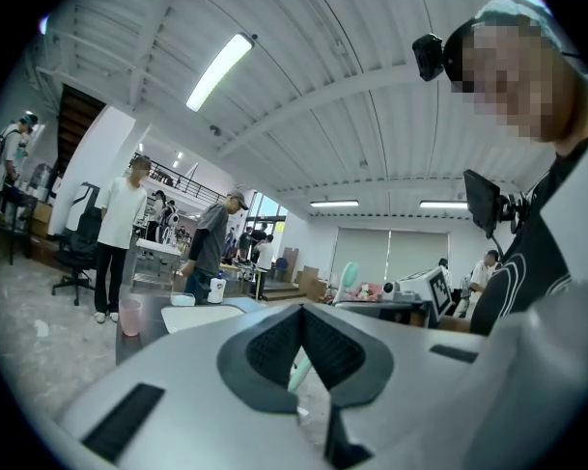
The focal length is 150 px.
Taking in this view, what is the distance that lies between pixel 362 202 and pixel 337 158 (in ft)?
5.329

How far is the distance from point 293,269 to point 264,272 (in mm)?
2071

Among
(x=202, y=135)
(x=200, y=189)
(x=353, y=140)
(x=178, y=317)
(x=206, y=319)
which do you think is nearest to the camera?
(x=178, y=317)

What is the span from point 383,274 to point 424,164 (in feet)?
9.575

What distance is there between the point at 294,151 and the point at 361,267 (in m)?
3.480

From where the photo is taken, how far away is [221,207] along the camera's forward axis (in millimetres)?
1205

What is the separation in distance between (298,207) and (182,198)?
568.1 cm

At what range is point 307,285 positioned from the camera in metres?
4.472

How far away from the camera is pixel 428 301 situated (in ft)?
0.466

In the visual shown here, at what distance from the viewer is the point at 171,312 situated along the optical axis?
493mm

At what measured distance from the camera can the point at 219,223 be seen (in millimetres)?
1201

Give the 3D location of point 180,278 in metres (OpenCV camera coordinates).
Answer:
(-2.015, 0.765, 2.163)

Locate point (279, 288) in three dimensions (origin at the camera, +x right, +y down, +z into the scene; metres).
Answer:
(-0.412, 1.496, 3.957)

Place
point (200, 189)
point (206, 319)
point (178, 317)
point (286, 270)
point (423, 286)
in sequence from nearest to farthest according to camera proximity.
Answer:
point (423, 286), point (178, 317), point (206, 319), point (286, 270), point (200, 189)

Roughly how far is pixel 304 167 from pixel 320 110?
122.4cm

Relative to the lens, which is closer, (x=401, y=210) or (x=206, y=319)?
(x=206, y=319)

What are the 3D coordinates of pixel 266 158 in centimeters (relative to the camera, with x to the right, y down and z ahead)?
(-51.6, -138.9, 245.9)

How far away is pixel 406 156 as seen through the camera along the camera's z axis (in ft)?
5.333

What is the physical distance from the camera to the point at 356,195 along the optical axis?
313.8cm

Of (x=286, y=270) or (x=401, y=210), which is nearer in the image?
(x=401, y=210)

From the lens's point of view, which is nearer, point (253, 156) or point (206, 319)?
point (206, 319)

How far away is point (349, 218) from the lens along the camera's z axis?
4.378 m

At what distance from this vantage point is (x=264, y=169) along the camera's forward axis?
2.967 metres
